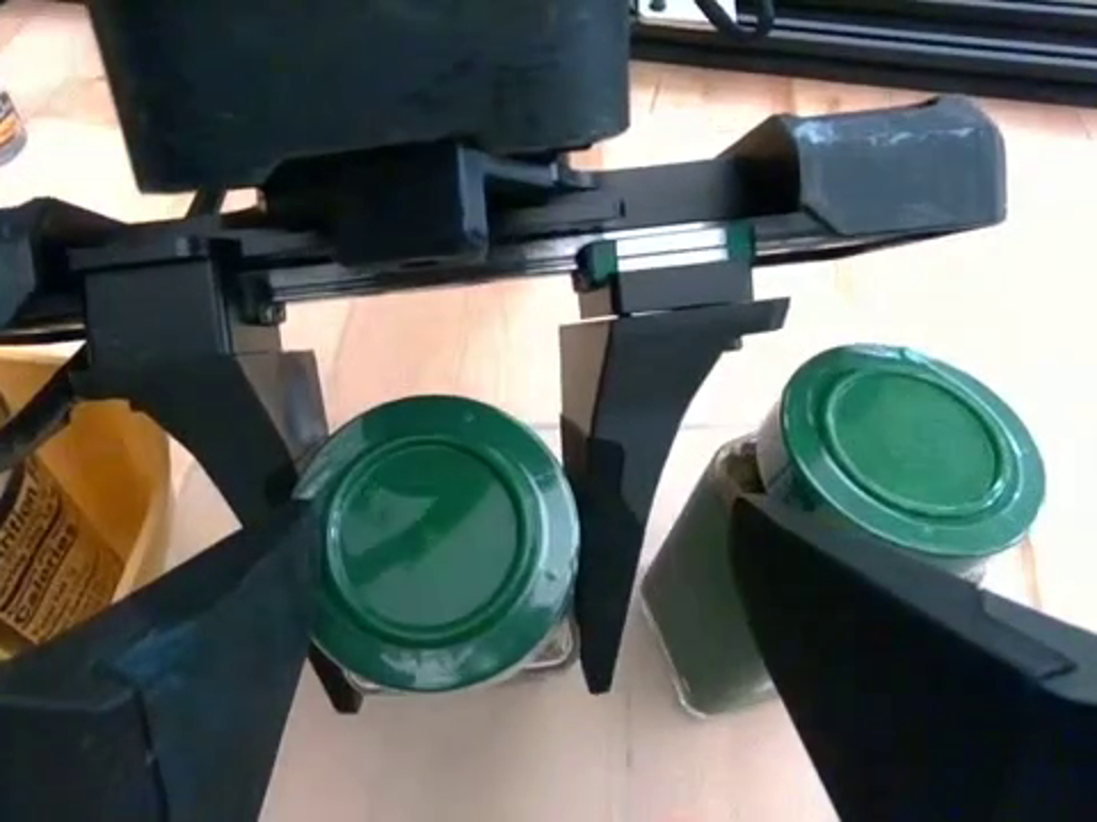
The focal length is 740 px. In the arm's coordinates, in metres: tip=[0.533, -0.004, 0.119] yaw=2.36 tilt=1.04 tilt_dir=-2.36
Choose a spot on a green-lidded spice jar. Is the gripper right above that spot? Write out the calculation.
Green-lidded spice jar: at (439, 535)
Going straight down, the gripper lands at: (514, 573)
Error right in the picture ≈ -0.012 m
Error up in the picture ≈ 0.006 m
Picture right, in the arm's axes = (cos(yaw), sin(yaw)) = (cos(2.36), sin(2.36)) = (-0.710, 0.704)
Picture up, in the arm's axes = (-sin(yaw), cos(yaw)) = (-0.704, -0.710)
Move = error right · picture right + error up · picture up = -0.012 · (-0.710, 0.704) + 0.006 · (-0.704, -0.710) = (0.004, -0.013) m
New position = tip + move = (0.533, -0.004) + (0.004, -0.013) = (0.537, -0.017) m
Length of the move = √(0.004² + (-0.013)²) = 0.014 m
Lined up (within 0.02 m)? 0.014 < 0.02, so yes
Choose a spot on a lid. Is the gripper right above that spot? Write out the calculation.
Lid: at (334, 571)
Going straight down, the gripper lands at: (514, 573)
Error right in the picture ≈ -0.028 m
Error up in the picture ≈ 0.000 m
Picture right, in the arm's axes = (cos(yaw), sin(yaw)) = (cos(2.36), sin(2.36)) = (-0.710, 0.704)
Picture up, in the arm's axes = (-sin(yaw), cos(yaw)) = (-0.704, -0.710)
Move = error right · picture right + error up · picture up = -0.028 · (-0.710, 0.704) + 0.000 · (-0.704, -0.710) = (0.020, -0.020) m
New position = tip + move = (0.533, -0.004) + (0.020, -0.020) = (0.553, -0.024) m
Length of the move = √(0.020² + (-0.020)²) = 0.028 m
Lined up (within 0.02 m)? 0.028 ≥ 0.02, so no
